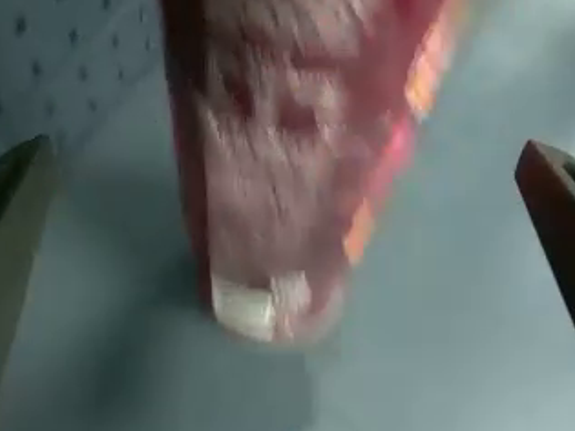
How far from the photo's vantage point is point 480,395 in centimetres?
25.5

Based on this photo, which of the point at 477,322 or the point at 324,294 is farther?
the point at 477,322

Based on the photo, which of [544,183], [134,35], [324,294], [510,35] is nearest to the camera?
[544,183]

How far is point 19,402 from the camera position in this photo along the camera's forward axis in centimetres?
24.6

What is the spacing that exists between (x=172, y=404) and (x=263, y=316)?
2.14 inches

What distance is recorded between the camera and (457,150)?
0.321m

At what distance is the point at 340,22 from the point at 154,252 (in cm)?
19.3

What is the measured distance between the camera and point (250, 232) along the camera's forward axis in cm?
18.3

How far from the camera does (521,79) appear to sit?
0.352 metres

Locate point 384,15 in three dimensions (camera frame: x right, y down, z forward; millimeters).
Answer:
(18, -38, 114)

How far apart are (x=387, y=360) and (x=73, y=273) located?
5.77 inches

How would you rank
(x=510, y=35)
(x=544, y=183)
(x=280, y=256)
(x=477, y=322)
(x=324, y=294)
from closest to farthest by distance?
(x=544, y=183), (x=280, y=256), (x=324, y=294), (x=477, y=322), (x=510, y=35)

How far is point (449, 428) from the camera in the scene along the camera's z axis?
248mm

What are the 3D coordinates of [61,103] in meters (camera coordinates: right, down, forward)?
(-0.111, -0.055, 0.285)

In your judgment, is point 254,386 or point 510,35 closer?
point 254,386

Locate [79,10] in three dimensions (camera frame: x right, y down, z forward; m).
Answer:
(-0.098, -0.096, 0.271)

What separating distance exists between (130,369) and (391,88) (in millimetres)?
176

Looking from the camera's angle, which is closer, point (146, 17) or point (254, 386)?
point (254, 386)

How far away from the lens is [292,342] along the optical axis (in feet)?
0.861

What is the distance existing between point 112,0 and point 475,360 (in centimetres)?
23.9

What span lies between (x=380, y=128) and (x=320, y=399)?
0.467 ft

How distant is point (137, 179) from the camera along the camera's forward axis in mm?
305

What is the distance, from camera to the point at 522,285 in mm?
280
